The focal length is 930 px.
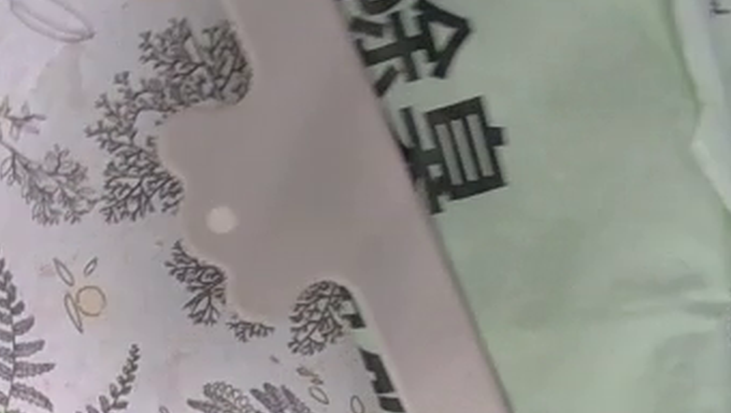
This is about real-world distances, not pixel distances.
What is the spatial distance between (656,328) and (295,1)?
0.097 meters

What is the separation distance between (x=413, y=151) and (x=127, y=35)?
3.20 inches

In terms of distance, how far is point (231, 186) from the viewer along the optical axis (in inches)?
7.44

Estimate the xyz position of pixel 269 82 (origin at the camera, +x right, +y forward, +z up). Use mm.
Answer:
(-19, 186, 24)

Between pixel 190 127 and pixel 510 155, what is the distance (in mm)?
63

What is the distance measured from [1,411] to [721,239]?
0.174 m

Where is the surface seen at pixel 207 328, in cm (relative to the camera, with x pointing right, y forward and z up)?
(-4.0, 23.0, -3.1)

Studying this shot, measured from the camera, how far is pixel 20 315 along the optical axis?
0.742ft

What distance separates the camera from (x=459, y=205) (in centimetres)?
18.6

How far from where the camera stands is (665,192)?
189 mm

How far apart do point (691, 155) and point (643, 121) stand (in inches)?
0.50

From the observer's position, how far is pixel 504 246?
0.614ft

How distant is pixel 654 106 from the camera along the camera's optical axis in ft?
0.616

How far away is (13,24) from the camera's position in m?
0.221

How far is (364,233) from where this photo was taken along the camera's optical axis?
189 millimetres

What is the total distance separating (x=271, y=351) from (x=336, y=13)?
0.089 m

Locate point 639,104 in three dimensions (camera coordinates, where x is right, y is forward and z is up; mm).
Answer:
(53, 187, 19)

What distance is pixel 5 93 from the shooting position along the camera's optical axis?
22.2 cm
